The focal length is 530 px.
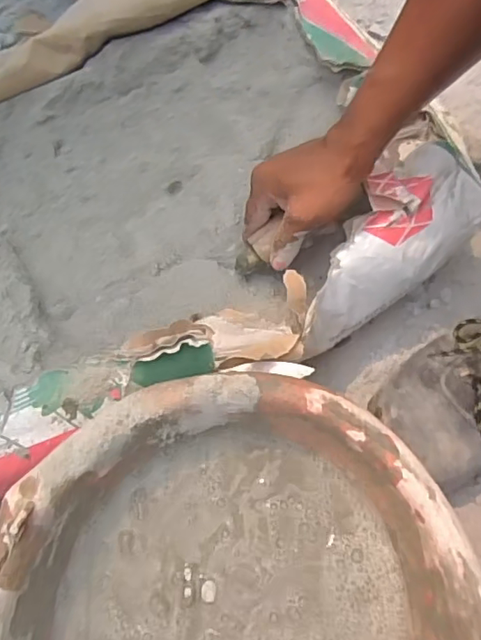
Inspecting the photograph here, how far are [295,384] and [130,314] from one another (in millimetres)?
195

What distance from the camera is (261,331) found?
1.459 ft

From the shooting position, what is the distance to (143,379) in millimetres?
407

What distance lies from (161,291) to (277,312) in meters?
0.108

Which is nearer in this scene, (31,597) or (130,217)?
(31,597)

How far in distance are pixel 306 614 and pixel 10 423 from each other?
24.7 centimetres

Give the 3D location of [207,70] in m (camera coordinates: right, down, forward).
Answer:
(-0.036, -0.270, 0.555)

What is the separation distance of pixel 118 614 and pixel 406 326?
361 millimetres

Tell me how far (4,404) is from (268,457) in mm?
204

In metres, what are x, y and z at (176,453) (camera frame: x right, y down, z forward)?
(-0.047, 0.093, 0.381)

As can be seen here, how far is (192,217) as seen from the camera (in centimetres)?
55.0

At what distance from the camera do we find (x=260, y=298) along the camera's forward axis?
48.5 cm

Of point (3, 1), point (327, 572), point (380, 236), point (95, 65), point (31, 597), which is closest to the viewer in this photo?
point (31, 597)

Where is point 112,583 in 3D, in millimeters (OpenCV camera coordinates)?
(-86, 174, 361)

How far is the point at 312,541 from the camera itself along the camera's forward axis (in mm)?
367

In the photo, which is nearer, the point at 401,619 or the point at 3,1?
the point at 401,619

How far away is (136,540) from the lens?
367 mm

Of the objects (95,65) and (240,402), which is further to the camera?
(95,65)

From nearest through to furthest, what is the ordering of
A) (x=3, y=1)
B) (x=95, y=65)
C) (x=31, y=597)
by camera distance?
1. (x=31, y=597)
2. (x=95, y=65)
3. (x=3, y=1)

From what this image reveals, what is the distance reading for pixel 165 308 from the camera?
0.475m

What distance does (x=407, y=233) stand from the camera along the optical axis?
453mm

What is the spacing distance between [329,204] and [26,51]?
328 mm

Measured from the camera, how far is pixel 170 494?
37.6cm
